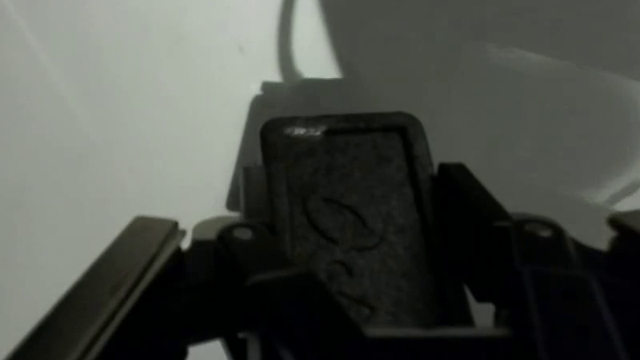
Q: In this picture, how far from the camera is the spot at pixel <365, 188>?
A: About 0.163 m.
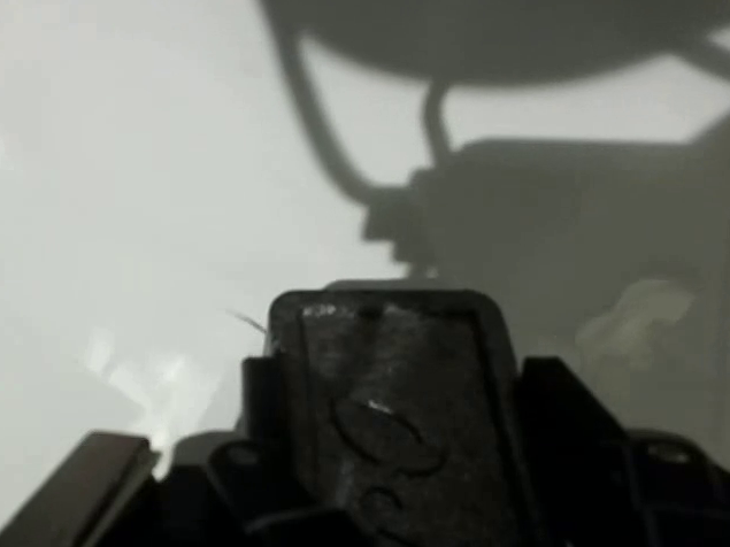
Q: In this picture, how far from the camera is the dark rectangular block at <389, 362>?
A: About 0.165 m.
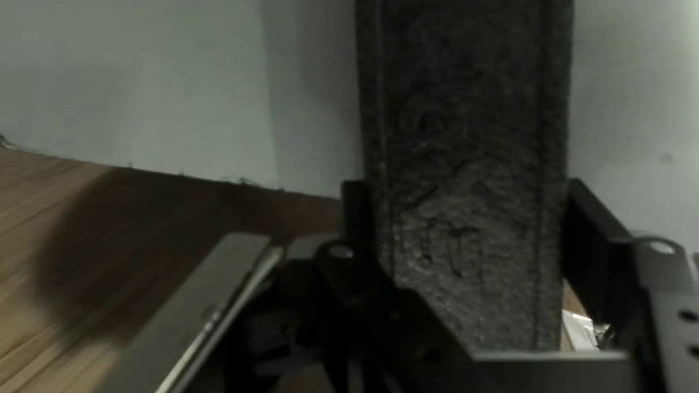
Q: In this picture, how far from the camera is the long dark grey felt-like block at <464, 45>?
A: About 0.143 m.
